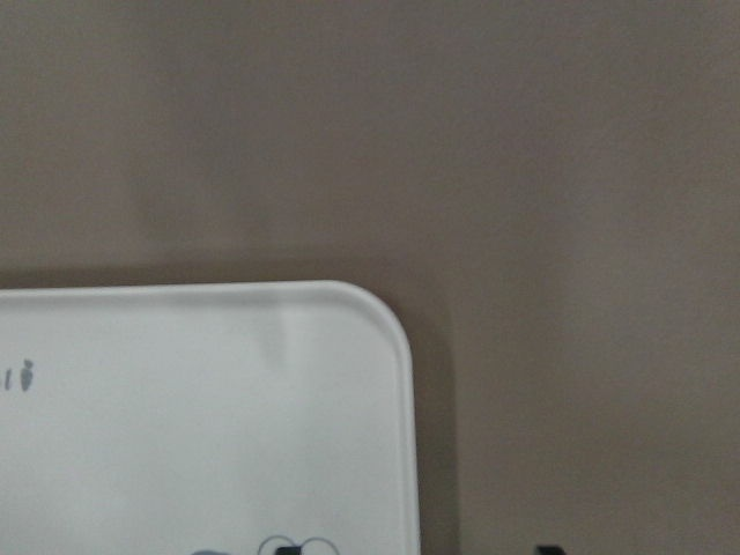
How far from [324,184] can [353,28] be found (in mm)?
62

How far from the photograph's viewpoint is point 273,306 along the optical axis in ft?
0.762

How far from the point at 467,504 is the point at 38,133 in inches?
10.17

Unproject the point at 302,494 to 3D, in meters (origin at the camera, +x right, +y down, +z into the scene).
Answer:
(-0.032, 0.100, 0.245)

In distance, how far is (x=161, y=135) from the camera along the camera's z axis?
236mm

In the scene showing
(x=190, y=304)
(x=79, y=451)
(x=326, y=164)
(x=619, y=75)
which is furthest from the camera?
(x=79, y=451)

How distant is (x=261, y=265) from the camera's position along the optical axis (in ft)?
0.768

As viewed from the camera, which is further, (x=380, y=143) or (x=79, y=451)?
(x=79, y=451)

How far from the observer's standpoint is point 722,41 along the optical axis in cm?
18.4

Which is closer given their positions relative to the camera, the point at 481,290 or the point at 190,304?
the point at 481,290

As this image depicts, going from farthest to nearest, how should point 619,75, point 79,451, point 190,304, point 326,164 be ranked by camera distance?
point 79,451
point 190,304
point 326,164
point 619,75

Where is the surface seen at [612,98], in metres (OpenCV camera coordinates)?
(0.088, -0.065, 0.195)

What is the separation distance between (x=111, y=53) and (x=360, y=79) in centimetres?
11.3

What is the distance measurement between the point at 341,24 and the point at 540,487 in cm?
20.6

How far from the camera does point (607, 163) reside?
199 millimetres

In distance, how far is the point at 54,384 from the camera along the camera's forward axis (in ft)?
0.879

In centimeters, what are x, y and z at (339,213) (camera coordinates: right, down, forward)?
(-1.3, -2.6, 22.3)

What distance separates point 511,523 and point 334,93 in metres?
0.196

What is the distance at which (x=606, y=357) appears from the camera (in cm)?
21.0

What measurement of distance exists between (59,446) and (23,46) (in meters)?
0.196

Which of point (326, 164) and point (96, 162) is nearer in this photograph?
point (326, 164)

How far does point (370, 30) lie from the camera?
20.9cm

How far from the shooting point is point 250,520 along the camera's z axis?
0.829 ft
